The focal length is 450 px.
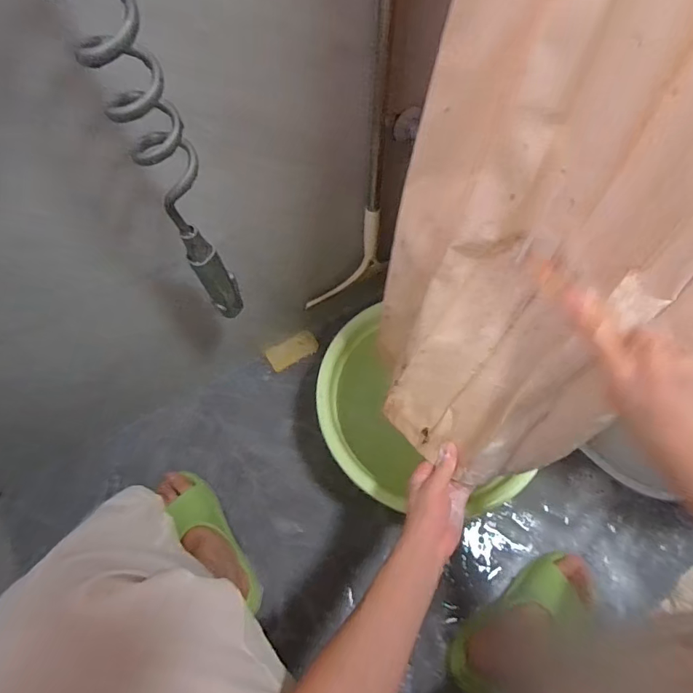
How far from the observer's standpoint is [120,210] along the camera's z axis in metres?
0.485

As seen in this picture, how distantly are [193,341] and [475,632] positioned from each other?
0.646 metres

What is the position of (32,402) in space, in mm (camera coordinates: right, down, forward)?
(-450, 80, 638)

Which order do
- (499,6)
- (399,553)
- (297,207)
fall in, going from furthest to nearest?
(297,207) → (399,553) → (499,6)

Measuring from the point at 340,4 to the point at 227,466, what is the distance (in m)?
0.726

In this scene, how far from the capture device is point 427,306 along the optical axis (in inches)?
20.20

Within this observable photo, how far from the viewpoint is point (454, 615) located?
711 millimetres

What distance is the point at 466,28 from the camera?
0.346 metres

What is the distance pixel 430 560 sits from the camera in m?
0.480

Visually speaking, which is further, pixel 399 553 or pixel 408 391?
pixel 408 391

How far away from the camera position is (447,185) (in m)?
0.467

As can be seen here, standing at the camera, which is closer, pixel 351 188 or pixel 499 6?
pixel 499 6

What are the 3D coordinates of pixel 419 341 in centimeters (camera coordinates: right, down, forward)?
(8.6, -0.6, 53.1)

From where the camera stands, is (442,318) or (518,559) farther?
(518,559)

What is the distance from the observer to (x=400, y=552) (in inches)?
18.88

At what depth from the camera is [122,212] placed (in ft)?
1.605

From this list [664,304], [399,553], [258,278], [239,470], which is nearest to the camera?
[664,304]

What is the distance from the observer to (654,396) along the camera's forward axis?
35.9 centimetres

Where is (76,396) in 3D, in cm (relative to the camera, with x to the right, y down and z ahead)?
(-41.6, 7.6, 68.8)

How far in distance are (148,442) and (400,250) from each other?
1.842 ft

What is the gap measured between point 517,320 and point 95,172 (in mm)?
450

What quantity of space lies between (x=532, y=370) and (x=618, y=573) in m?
0.488

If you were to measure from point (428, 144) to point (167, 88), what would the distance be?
0.244 meters
